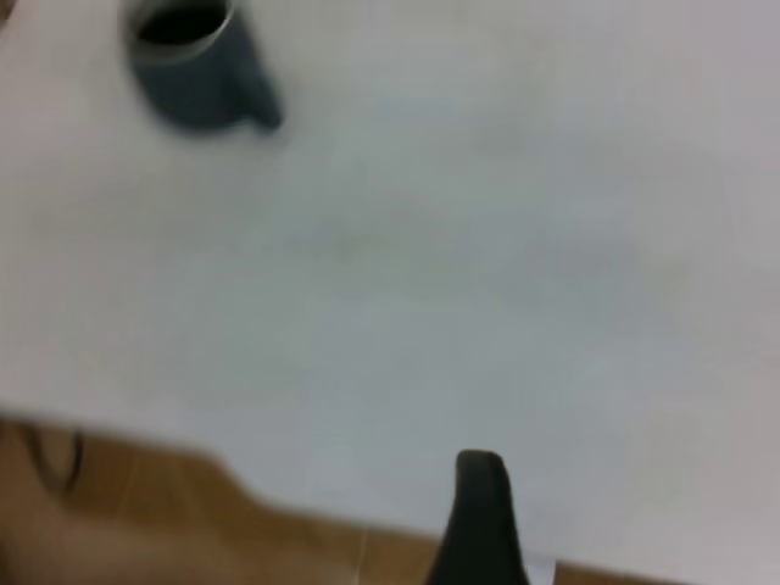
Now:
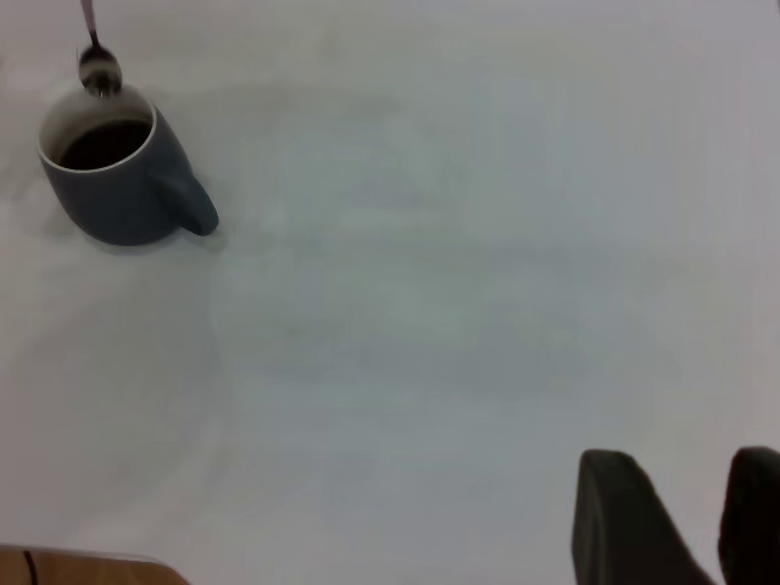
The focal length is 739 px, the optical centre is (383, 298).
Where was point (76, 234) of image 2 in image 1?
[143, 116]
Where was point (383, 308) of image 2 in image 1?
[437, 227]
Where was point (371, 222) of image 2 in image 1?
[435, 136]
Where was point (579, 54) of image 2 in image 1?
out of view
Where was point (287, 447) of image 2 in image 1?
[329, 351]
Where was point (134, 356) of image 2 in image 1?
[192, 245]
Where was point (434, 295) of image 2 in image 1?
[490, 219]
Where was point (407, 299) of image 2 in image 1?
[462, 220]
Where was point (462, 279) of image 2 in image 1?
[520, 206]
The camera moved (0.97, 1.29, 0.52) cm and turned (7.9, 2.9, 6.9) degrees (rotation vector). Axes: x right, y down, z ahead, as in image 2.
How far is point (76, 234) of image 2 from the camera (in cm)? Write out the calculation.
Same point in image 1: (143, 116)
Lens distortion: small
Corrected for the turn = (143, 116) rotated by (-7.9, -2.9, -6.9) degrees = (92, 251)
Shift in y = 251 - 234 = 17 px
Pixels from centre = 251 - 298 = -47 px
Depth = (focal length * move down - pixels from centre * move ahead) / shift = (739 * 1.29 - (-47) * 0.52) / 17 = (953.31 - (-24.44)) / 17 = 977.75 / 17 = 57.5 cm
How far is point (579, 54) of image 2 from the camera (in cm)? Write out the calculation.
Same point in image 1: out of view, so can't triangulate
Depth ~ 67.2 cm
